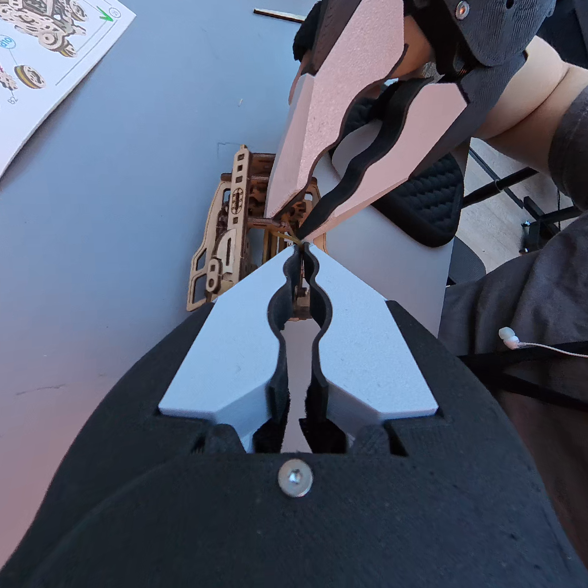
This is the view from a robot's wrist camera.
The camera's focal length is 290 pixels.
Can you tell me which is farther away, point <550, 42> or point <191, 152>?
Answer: point <550, 42>
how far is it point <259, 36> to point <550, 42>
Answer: 210 centimeters
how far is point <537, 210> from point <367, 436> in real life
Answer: 283 centimeters
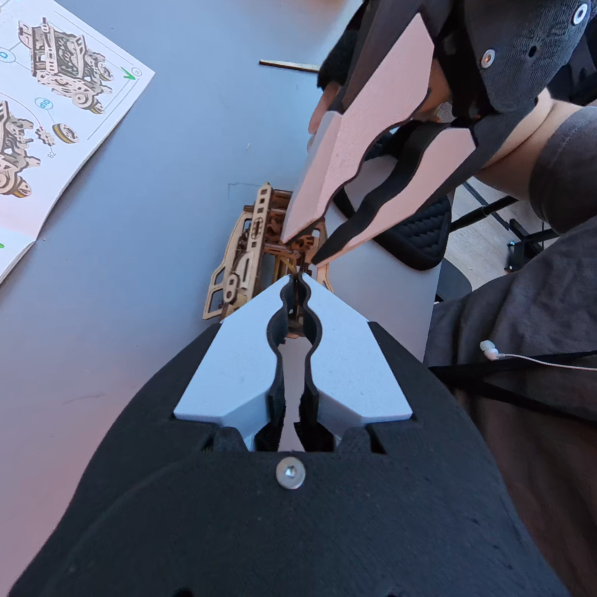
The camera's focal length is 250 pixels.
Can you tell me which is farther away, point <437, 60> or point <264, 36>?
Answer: point <264, 36>
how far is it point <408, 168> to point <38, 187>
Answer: 21 centimeters
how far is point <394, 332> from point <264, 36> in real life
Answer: 33 centimeters
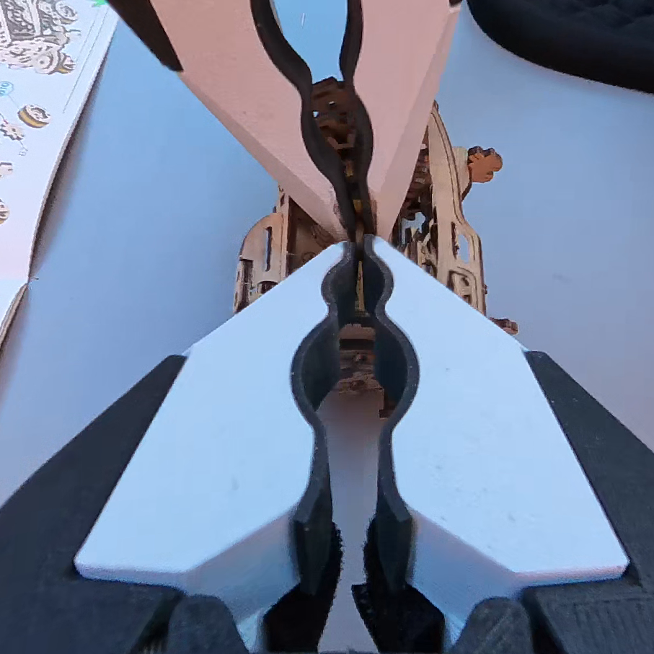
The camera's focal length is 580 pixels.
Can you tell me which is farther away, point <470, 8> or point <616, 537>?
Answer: point <470, 8>
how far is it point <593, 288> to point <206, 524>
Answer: 20 centimeters
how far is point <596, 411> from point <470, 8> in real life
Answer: 25 centimeters
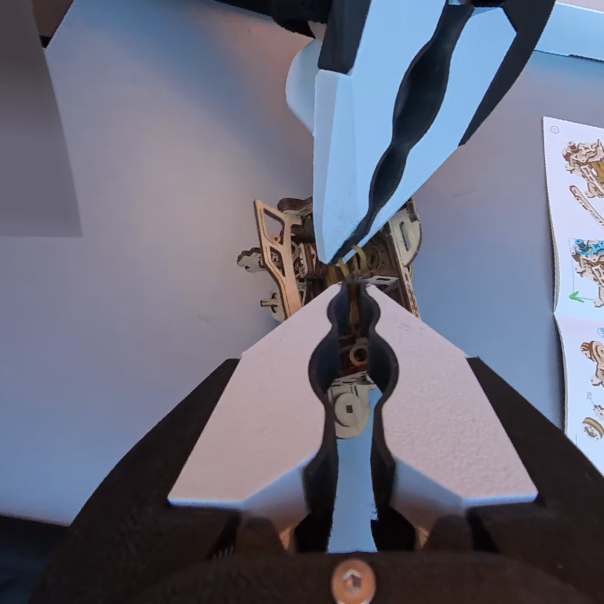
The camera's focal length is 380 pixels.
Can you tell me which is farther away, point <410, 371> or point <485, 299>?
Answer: point <485, 299>
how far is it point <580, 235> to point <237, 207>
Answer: 22 centimeters
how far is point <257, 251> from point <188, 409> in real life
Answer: 10 centimeters
